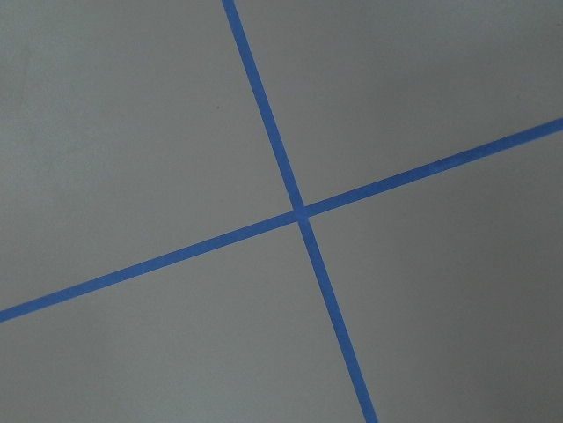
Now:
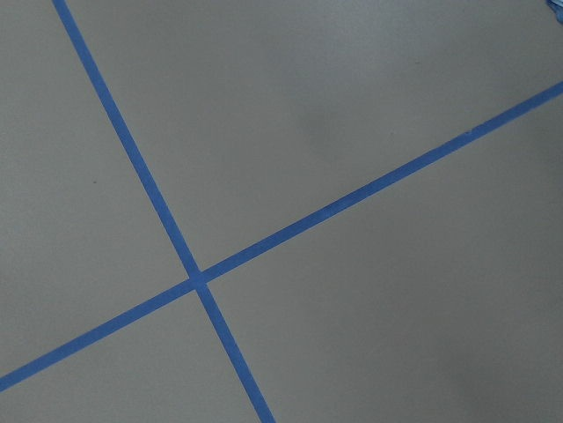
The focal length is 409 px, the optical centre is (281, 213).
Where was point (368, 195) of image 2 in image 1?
[482, 155]
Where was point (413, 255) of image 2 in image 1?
[518, 222]
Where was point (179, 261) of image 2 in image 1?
[286, 193]
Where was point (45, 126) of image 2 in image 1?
[178, 48]
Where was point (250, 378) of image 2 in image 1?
[336, 311]
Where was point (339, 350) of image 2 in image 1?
[425, 301]
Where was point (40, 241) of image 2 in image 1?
[164, 155]
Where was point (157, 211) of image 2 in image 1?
[271, 142]
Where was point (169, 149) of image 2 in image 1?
[290, 84]
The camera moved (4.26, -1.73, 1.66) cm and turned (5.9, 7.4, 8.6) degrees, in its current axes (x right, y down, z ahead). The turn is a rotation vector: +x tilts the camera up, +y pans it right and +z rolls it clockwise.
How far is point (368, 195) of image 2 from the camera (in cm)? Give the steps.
Same point in image 1: (482, 155)
Lens distortion: small
Without the rotation = (482, 155) rotated by (-5.9, -7.4, -8.6) degrees = (411, 176)
Parallax in x = 411 − 368 = 43 px
Pixels from centre = 411 − 281 = 130 px
Depth = (focal length × move right − pixels from centre × move ahead) ÷ parallax = (409 × 4.26 − 130 × 1.66) ÷ 43 = (1742.34 − 215.8) ÷ 43 = 1526.54 ÷ 43 = 35.5 cm
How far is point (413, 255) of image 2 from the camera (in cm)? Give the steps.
Same point in image 1: (518, 222)
Lens distortion: small
Without the rotation = (518, 222) rotated by (-5.9, -7.4, -8.6) degrees = (455, 233)
Parallax in x = 455 − 413 = 42 px
Pixels from centre = 455 − 281 = 174 px
Depth = (focal length × move right − pixels from centre × move ahead) ÷ parallax = (409 × 4.26 − 174 × 1.66) ÷ 42 = (1742.34 − 288.84) ÷ 42 = 1453.5 ÷ 42 = 34.6 cm
